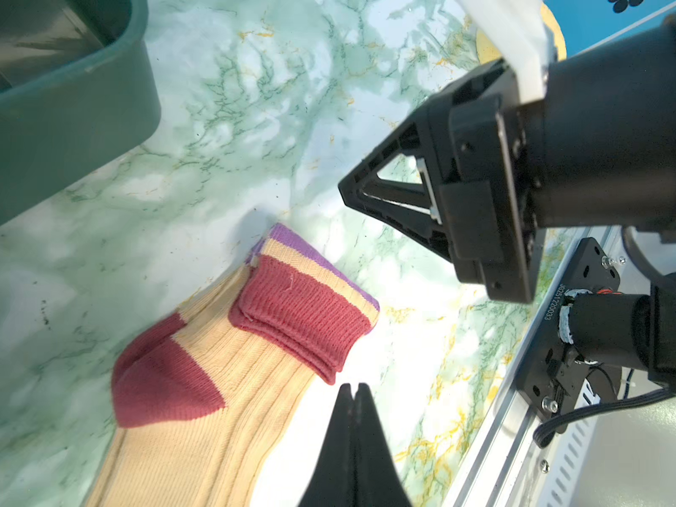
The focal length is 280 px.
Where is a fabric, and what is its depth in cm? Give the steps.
Position in the image: (212, 377)
Edges: (141, 334), (282, 434)
Size in the image = √((282 - 141)² + (434 - 334)²) = 173 px
Actual size ≈ 9.9 cm
Depth = focal length · actual size / size in the image = 280 · 9.9 / 173 = 16.0 cm
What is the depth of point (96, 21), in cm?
17.3
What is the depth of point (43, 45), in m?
0.16
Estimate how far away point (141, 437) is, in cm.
15.0
